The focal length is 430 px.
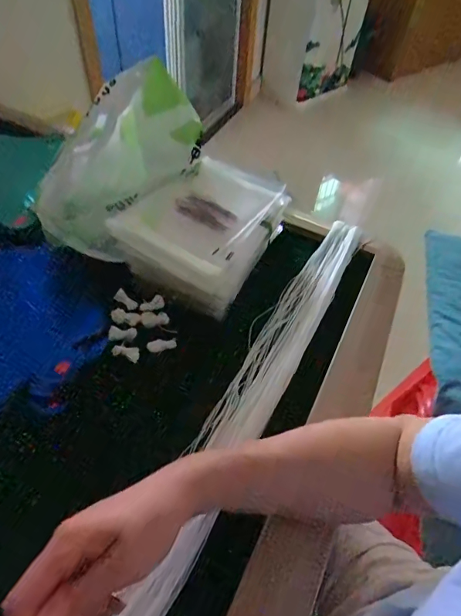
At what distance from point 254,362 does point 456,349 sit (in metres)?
0.393

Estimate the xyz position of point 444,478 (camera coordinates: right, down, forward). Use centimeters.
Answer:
(15.5, 12.3, 30.5)

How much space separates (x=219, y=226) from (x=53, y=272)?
206 millimetres

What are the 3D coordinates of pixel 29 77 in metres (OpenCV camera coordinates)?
(-0.648, -0.743, 1.419)

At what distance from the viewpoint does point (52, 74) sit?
1403mm

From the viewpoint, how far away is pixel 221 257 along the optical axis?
1.641ft

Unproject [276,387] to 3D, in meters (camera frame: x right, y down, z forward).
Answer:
(0.055, 0.096, 0.514)

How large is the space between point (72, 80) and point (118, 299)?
119.8cm

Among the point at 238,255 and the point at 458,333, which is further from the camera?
the point at 458,333

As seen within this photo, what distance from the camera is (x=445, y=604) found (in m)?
0.255

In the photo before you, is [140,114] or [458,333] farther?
[458,333]

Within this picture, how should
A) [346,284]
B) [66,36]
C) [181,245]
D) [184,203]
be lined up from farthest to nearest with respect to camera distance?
[66,36] > [346,284] > [184,203] > [181,245]

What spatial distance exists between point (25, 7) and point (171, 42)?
47.66 inches

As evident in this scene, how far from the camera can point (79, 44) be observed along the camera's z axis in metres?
1.329

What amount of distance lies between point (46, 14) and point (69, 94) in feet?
0.739

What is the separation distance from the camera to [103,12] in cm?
231.9

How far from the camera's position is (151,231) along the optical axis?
50.3 centimetres

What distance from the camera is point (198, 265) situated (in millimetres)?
497

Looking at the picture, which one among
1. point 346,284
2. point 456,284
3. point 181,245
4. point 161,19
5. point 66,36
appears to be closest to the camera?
point 181,245

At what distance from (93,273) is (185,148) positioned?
209 mm

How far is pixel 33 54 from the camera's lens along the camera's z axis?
1.364 metres

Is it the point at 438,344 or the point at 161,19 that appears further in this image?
the point at 161,19

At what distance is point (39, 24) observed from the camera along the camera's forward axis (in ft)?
4.257
